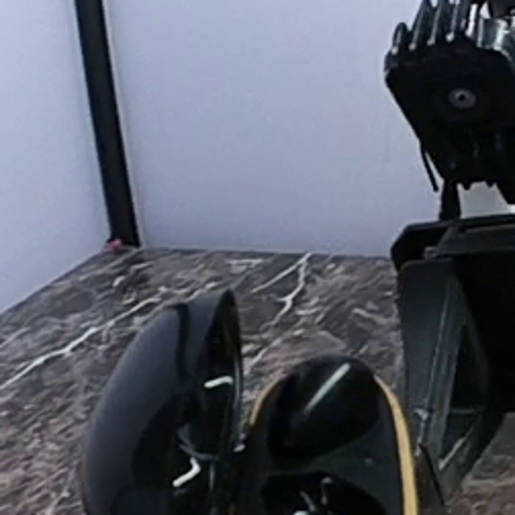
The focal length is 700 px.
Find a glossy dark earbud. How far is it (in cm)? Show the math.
Position in the image: (330, 401)
Endpoints: (272, 406), (379, 406)
Apparent size = 379 - 272 = 107 px
True size: about 1.5 cm
Distance from the camera = focal length * true size / apparent size = 700 * 1.5 / 107 = 9.8 cm
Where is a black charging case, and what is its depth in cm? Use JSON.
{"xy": [311, 493], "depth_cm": 8.3}
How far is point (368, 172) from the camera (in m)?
0.864
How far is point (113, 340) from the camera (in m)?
0.660
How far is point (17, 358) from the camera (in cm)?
63.7
